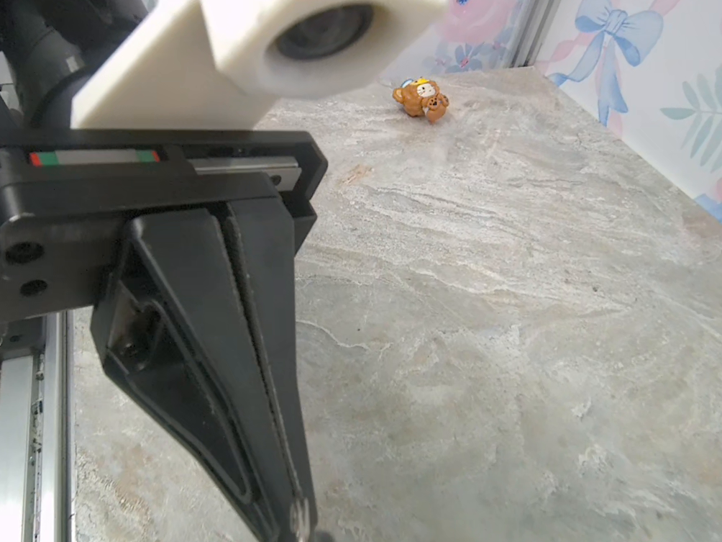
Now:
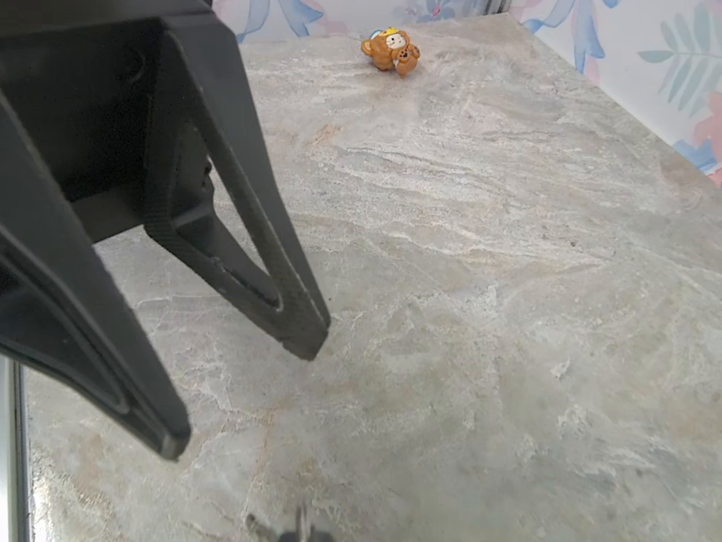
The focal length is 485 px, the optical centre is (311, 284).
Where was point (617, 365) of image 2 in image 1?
[637, 408]
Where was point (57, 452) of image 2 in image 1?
[101, 458]
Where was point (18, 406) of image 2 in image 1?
[65, 413]
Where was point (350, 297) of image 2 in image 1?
[378, 329]
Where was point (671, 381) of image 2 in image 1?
[691, 427]
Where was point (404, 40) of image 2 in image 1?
[434, 89]
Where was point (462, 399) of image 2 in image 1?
[484, 432]
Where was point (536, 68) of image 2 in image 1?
[560, 120]
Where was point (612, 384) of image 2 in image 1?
[632, 427]
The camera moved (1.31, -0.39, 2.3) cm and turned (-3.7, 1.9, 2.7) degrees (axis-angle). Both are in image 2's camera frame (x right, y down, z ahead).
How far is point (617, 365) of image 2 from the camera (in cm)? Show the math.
In image 1: (637, 408)
Lens distortion: small, but non-square pixels can throw off triangulation
Estimated depth ≈ 39.2 cm
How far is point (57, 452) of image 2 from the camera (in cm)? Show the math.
In image 1: (101, 458)
Lens distortion: small, but non-square pixels can throw off triangulation
Estimated depth ≈ 31.1 cm
